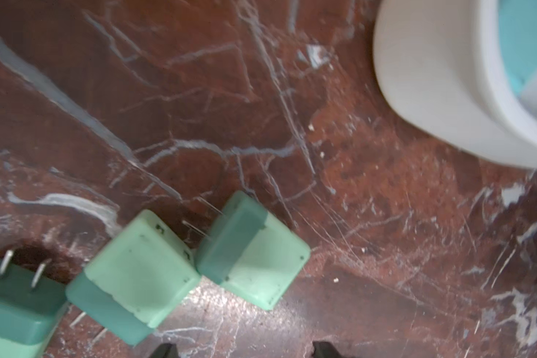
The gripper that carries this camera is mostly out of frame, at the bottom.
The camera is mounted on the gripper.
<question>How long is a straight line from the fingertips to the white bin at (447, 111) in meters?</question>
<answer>0.126m.</answer>
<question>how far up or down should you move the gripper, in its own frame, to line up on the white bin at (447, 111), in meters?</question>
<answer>Up by 0.078m.</answer>
